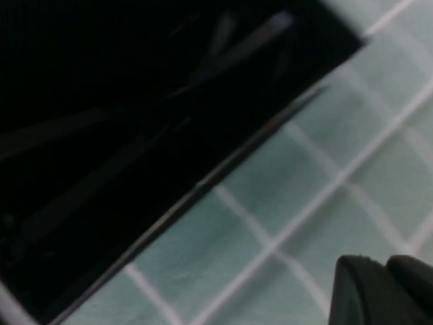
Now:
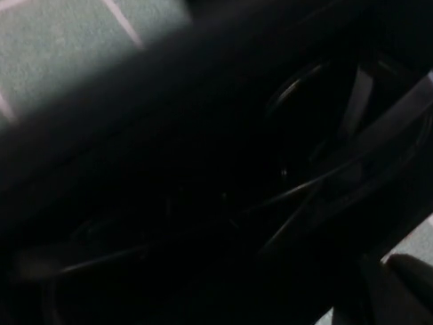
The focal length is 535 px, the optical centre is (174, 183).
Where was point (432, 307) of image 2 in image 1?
on the gripper
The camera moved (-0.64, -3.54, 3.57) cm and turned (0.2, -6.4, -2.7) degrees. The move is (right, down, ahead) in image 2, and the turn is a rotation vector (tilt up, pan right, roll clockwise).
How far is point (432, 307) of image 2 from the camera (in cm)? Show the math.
Same point in image 1: it moves with the camera, so can't triangulate
Depth ≈ 8.8 cm
